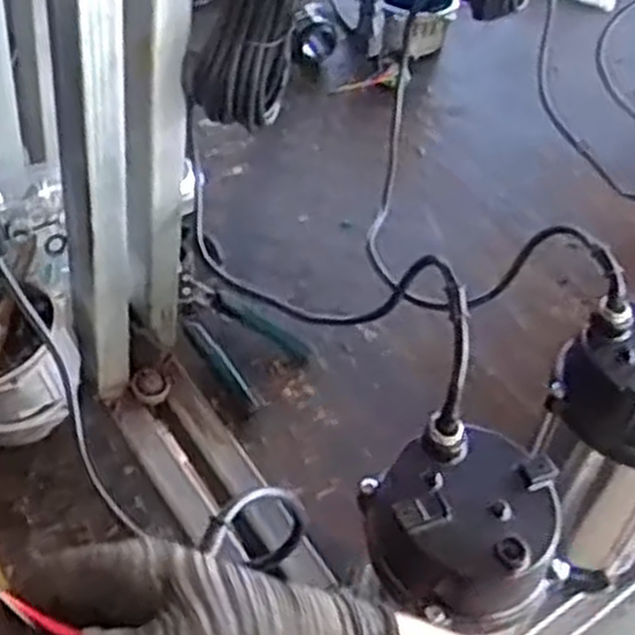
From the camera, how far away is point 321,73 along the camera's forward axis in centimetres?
137.9

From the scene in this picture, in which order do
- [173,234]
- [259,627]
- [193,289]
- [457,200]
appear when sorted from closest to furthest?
1. [259,627]
2. [173,234]
3. [193,289]
4. [457,200]

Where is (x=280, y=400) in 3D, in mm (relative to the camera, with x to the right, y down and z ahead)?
(-42, 85, 975)

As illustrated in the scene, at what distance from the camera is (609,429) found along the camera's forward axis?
74.3 cm

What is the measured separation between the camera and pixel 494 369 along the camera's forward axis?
1.075m

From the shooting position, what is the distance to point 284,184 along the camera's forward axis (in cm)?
120.8

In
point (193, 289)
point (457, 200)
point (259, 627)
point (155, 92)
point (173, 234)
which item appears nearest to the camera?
point (259, 627)

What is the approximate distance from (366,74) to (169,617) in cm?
112.3

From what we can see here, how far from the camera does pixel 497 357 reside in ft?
3.556

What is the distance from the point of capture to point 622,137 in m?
1.030

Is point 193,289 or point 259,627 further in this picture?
point 193,289

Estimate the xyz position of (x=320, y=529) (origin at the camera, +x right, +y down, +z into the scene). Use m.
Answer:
(-0.001, 0.195, 0.889)

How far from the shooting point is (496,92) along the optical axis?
1293mm

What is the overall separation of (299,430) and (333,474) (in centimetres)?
5.7

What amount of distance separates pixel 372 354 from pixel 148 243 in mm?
314

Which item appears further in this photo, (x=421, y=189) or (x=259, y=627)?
(x=421, y=189)

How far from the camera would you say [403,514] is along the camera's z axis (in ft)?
2.050

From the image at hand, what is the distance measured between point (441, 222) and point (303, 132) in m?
0.246

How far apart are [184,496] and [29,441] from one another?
0.163 metres

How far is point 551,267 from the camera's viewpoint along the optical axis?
1.162m

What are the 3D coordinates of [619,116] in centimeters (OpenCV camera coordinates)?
(32.6, -22.2, 102.0)

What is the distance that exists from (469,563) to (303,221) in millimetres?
634

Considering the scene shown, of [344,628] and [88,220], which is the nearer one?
[344,628]
